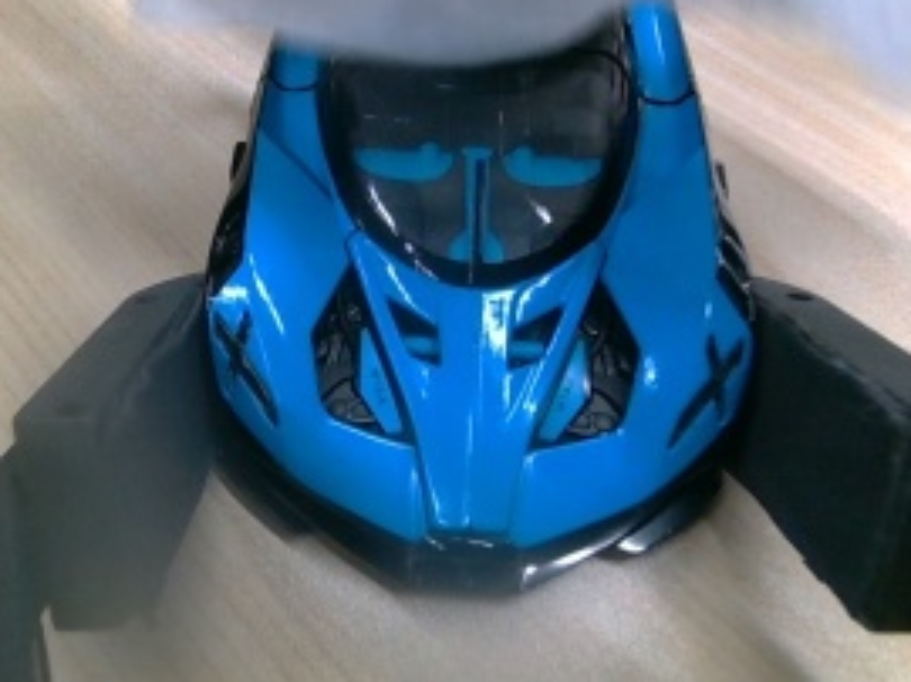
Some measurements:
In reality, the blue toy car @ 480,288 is 5.8 cm wide.
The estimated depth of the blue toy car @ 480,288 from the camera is 7.8 cm.
